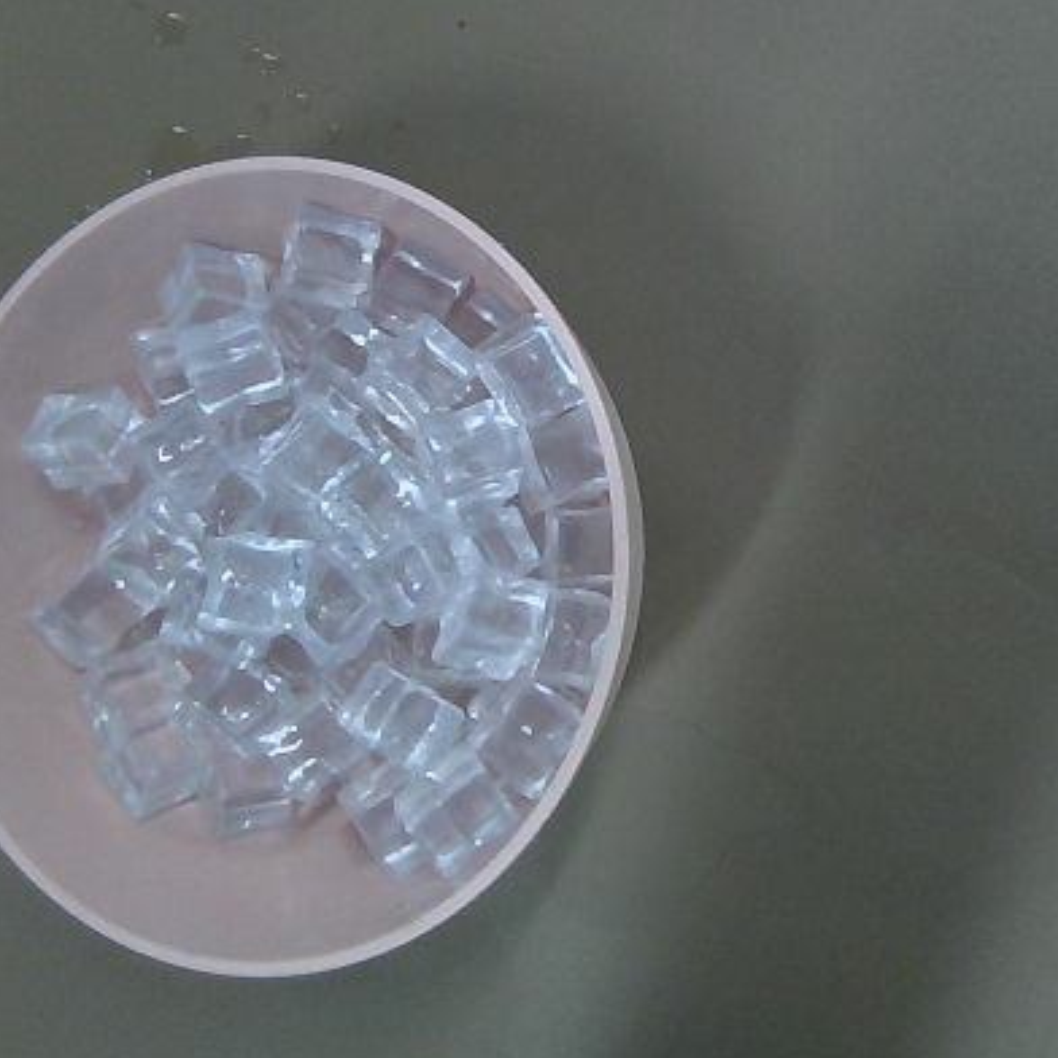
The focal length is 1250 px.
The real width of the ice seen at 74,441 is roughly 2.7 centimetres.
The ice seen at 74,441 is at a depth of 34.7 centimetres.
